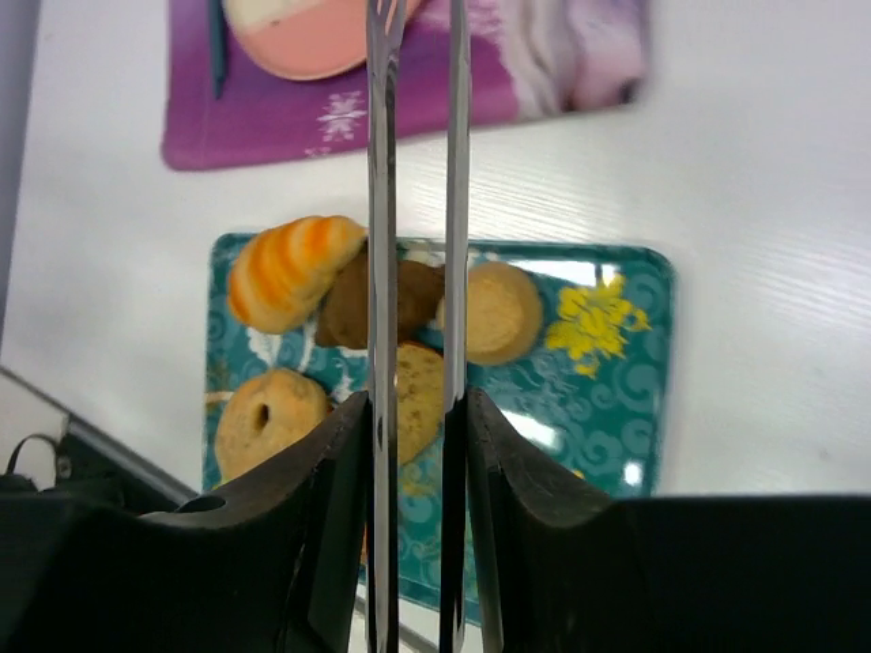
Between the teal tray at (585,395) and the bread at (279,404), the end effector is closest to the teal tray.
